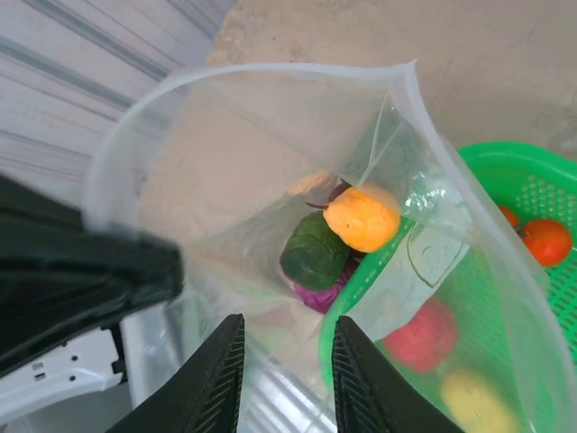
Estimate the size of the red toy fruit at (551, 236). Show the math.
Physical size ≈ 3.5 cm
Endpoints: (531, 252), (565, 227)
Size in the image = sqrt((565 - 531)^2 + (252 - 227)^2) = 42 px
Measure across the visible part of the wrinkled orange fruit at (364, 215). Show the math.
Physical size ≈ 5.5 cm
Endpoints: (342, 193), (389, 240)
Size in the image = sqrt((389 - 342)^2 + (240 - 193)^2) = 66 px
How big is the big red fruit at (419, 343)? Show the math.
Physical size ≈ 6.6 cm
Endpoints: (399, 362), (453, 315)
Size in the image = sqrt((453 - 399)^2 + (362 - 315)^2) = 72 px
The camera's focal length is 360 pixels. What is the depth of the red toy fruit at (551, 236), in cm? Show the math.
Depth = focal length * physical size / size in the image = 360 * 3.5 / 42 = 30.0 cm
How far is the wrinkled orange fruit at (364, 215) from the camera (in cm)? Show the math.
Depth = focal length * physical size / size in the image = 360 * 5.5 / 66 = 30.0 cm
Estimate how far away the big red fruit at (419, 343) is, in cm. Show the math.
Depth = focal length * physical size / size in the image = 360 * 6.6 / 72 = 33.0 cm
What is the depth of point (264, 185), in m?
0.493
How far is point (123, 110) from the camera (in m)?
0.601
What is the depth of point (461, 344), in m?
0.351
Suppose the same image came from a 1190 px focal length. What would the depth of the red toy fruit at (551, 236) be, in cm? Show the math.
Depth = focal length * physical size / size in the image = 1190 * 3.5 / 42 = 99.2 cm
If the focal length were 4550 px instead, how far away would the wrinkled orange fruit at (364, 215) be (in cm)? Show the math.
Depth = focal length * physical size / size in the image = 4550 * 5.5 / 66 = 379.2 cm
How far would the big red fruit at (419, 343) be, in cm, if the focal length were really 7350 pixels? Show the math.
Depth = focal length * physical size / size in the image = 7350 * 6.6 / 72 = 673.8 cm
